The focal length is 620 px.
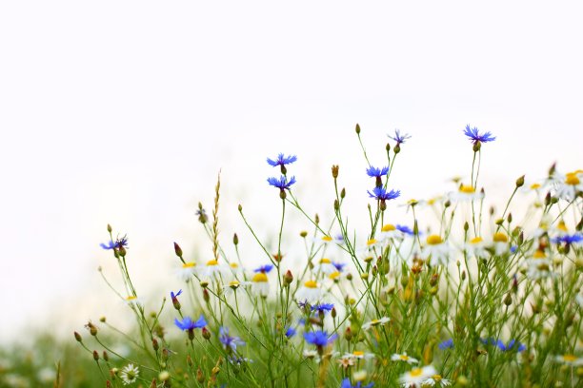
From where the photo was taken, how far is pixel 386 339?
2.49 metres

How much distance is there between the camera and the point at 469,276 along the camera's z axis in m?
2.18

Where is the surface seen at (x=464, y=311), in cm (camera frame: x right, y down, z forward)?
(63, 43, 226)

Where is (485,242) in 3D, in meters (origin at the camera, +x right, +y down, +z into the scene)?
(0.67, 0.17, 2.16)

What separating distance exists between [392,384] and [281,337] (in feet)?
1.46

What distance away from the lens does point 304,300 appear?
2521 mm

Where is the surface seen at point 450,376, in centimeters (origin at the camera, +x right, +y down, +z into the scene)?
(66, 75, 257)

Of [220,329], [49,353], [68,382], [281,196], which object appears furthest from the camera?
[49,353]

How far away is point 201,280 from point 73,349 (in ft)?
10.5

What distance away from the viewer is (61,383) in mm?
3871

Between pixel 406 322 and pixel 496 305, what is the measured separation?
0.34 m

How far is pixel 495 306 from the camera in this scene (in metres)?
2.26

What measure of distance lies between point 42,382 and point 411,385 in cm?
403

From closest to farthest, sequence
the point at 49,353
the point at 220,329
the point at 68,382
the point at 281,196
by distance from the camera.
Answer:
the point at 220,329, the point at 281,196, the point at 68,382, the point at 49,353

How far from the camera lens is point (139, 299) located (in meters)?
2.58

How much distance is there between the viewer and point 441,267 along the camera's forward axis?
2.52 meters

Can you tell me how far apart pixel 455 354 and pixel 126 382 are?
1292 mm

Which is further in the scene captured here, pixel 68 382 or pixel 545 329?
pixel 68 382

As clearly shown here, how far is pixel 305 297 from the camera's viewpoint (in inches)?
95.9

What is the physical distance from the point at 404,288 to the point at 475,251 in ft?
1.47

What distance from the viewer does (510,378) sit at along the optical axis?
320 centimetres

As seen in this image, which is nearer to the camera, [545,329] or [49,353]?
[545,329]

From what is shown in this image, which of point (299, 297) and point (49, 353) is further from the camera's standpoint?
point (49, 353)
